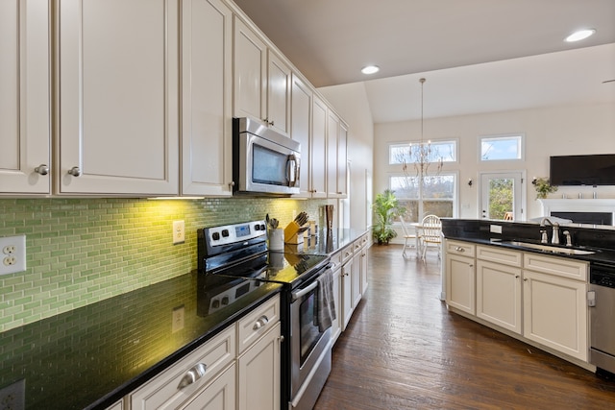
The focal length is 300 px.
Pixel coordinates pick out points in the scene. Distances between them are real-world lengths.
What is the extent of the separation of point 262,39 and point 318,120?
115 centimetres

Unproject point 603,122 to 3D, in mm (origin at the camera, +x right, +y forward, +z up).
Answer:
(6558, 6590, 1828)

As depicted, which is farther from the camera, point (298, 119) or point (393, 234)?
point (393, 234)

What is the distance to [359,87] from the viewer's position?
665 cm

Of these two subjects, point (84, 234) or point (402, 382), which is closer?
point (84, 234)

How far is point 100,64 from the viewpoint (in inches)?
35.5

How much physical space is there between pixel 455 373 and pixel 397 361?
1.37ft

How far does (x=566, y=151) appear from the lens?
684cm

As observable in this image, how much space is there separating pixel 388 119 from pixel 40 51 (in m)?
8.30

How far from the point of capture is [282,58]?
204 centimetres

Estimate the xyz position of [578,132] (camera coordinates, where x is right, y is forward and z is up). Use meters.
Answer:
(6.17, 6.77, 1.64)

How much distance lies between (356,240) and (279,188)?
4.90 ft

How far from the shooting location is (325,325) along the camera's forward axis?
1900mm

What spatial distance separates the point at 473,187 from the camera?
24.8ft

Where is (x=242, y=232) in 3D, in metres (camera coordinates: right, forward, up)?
(-0.45, 2.07, -0.19)

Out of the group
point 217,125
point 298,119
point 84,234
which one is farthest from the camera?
point 298,119

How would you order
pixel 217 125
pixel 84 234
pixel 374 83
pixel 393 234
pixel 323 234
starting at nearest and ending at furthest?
pixel 84 234, pixel 217 125, pixel 323 234, pixel 374 83, pixel 393 234

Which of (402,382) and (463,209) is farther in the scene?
(463,209)

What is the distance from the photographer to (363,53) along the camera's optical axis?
100 inches

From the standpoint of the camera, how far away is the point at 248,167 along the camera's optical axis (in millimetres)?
1547

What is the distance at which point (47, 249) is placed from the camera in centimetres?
105

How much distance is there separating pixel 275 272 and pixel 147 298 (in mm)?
669

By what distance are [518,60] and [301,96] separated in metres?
5.50
